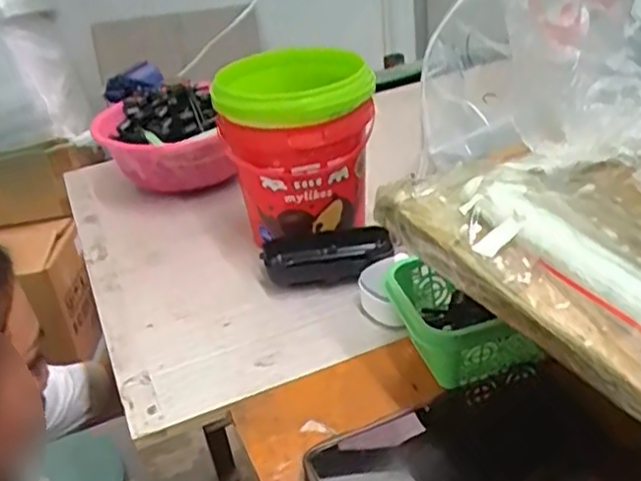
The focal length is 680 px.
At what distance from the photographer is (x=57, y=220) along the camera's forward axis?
61.52 inches

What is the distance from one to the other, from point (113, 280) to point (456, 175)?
13.66 inches

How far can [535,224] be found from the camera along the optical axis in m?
0.321

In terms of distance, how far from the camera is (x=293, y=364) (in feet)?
1.587

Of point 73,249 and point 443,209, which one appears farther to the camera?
point 73,249

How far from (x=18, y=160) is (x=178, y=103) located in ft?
2.463

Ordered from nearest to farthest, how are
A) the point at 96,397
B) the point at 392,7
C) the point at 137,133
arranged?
the point at 137,133, the point at 96,397, the point at 392,7

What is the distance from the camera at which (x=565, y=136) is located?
0.369 metres

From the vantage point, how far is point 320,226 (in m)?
0.579

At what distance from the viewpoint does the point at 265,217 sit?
572 mm

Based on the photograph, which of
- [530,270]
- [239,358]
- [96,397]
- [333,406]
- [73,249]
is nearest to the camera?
[530,270]

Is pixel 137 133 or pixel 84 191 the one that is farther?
pixel 84 191

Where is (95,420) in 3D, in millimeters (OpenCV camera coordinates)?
(-271, 216, 816)

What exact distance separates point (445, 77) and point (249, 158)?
17.8cm

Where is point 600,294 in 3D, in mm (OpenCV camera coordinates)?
(114, 22, 276)

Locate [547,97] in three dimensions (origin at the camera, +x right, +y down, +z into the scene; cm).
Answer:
(12.4, -7.9, 37.1)

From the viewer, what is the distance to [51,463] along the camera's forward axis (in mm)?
1263

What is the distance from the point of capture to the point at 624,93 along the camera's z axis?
0.374 m

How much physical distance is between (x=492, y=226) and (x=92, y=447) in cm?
115.8

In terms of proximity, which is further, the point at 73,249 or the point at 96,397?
the point at 73,249

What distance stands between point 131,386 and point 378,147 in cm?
48.6

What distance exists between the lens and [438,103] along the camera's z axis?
1.780ft

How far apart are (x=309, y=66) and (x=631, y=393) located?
452 millimetres
